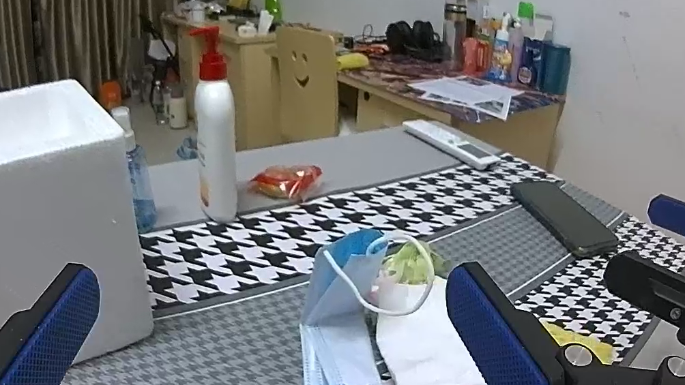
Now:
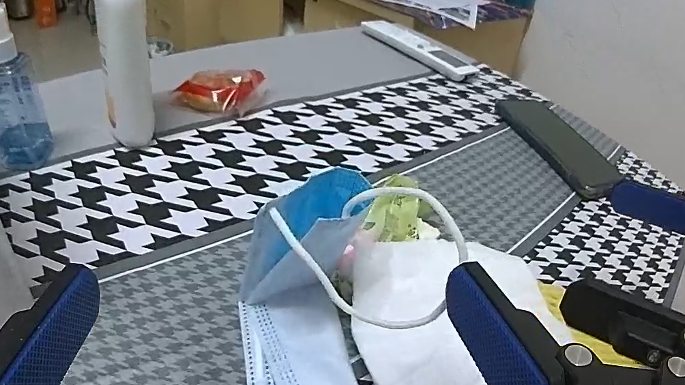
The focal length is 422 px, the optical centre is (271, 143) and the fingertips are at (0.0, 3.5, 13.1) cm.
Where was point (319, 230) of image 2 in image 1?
[353, 263]
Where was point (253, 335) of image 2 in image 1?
[309, 344]
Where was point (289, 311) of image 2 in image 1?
[335, 329]
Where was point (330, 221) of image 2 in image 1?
[360, 257]
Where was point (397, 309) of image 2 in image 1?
[411, 329]
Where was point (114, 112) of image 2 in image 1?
[207, 195]
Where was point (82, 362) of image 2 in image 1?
[187, 359]
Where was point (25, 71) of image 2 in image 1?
[136, 159]
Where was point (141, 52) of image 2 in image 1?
[230, 151]
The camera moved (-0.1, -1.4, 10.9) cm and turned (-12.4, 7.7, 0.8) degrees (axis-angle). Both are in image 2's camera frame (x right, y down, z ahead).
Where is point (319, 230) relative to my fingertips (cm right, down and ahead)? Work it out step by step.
In image 1: (353, 263)
Lens distortion: too large to triangulate
Estimated depth ≈ 15.3 cm
Right of the camera = (x − centre x) × depth / focal length = (319 − 271) × 15.3 / 422 = 1.7 cm
Down from the camera = (y − centre y) × depth / focal length = (230 − 143) × 15.3 / 422 = 3.2 cm
Offset = (right, down, depth) − fingertips = (1.7, 3.2, 15.3) − (0.0, 3.5, 13.1) = (1.7, -0.3, 2.2) cm
Would the fingertips close on that exact spot? no
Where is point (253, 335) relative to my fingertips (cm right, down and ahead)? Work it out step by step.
In image 1: (309, 344)
Lens distortion: too large to triangulate
Estimated depth ≈ 19.0 cm
Right of the camera ≈ -0.9 cm
Down from the camera ≈ 9.4 cm
Offset = (right, down, depth) − fingertips = (-0.9, 9.4, 19.0) − (0.0, 3.5, 13.1) = (-0.9, 5.9, 5.9) cm
Would the fingertips close on that exact spot? no
